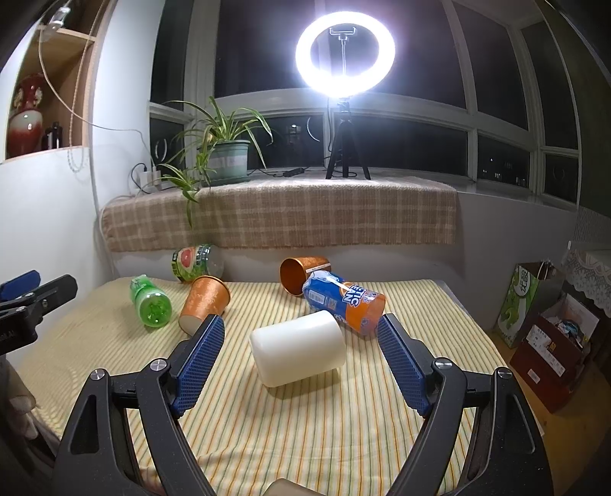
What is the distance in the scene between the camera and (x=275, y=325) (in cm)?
24.8

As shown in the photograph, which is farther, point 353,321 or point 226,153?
point 226,153

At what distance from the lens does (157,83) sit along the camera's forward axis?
0.709 metres

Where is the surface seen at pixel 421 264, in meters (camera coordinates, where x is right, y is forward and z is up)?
(0.275, 0.490, -0.024)

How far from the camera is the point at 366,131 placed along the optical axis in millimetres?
1068

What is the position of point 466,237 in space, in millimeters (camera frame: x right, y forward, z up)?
(400, 464, 39)

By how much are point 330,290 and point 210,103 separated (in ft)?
3.886

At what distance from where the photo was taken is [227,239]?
0.491 m

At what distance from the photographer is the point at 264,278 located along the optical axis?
1.692 feet

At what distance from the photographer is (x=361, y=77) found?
0.415 meters

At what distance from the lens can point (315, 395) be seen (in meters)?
0.227

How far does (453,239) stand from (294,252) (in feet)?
1.175

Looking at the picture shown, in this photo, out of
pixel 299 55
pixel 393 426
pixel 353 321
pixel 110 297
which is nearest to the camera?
pixel 393 426

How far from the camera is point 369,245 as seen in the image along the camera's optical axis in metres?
0.484

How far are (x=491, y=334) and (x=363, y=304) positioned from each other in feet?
2.052

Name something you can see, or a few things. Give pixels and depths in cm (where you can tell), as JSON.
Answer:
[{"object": "blue-and-orange bottle", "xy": [344, 301], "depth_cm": 31.7}, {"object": "white cup", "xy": [298, 349], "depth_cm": 22.3}, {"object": "copper cup", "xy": [302, 273]}, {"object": "striped worktop", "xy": [306, 431], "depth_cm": 18.3}]

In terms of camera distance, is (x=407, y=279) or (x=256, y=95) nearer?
(x=407, y=279)

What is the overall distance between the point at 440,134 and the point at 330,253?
1.124 meters
